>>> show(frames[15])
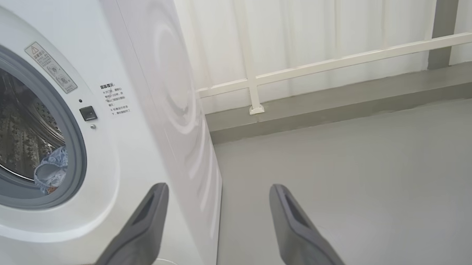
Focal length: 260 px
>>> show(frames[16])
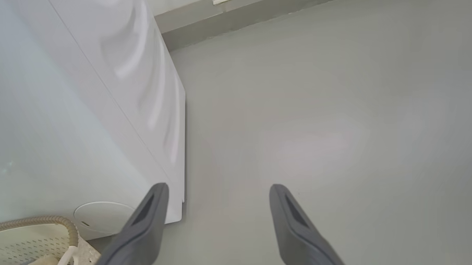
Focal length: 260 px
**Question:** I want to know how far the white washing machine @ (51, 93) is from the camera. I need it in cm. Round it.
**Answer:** Its depth is about 25 centimeters.

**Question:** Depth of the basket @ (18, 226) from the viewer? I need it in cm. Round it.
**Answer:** Looks like 37 centimeters.

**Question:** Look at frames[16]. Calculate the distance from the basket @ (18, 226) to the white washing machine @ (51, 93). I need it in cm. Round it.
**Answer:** Just about 29 centimeters.

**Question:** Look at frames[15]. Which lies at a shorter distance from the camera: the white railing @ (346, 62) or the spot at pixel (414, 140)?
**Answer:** The nearer one is the spot at pixel (414, 140).

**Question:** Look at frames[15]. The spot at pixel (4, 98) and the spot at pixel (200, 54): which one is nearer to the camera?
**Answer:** It's the spot at pixel (4, 98).

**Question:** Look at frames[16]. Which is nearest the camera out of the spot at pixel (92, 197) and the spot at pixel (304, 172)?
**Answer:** The spot at pixel (92, 197) is nearer the lens.

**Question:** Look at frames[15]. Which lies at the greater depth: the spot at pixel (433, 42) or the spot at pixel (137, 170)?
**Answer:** The spot at pixel (433, 42) is deeper.

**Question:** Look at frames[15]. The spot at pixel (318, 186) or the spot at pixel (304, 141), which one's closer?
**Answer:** The nearer one is the spot at pixel (318, 186).

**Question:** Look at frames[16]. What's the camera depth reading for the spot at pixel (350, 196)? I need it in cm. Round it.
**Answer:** The spot at pixel (350, 196) sits about 44 centimeters away.

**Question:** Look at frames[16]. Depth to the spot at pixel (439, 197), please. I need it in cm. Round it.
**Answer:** I'd say 41 centimeters.

